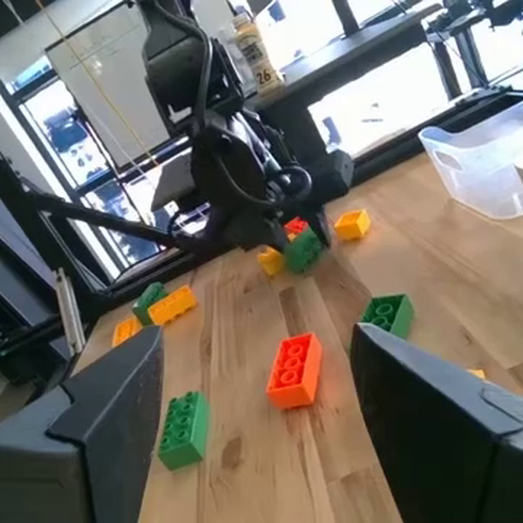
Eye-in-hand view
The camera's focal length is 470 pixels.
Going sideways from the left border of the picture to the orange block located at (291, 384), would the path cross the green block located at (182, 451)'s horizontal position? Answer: Yes
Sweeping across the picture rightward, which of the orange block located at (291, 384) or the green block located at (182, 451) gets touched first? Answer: The green block
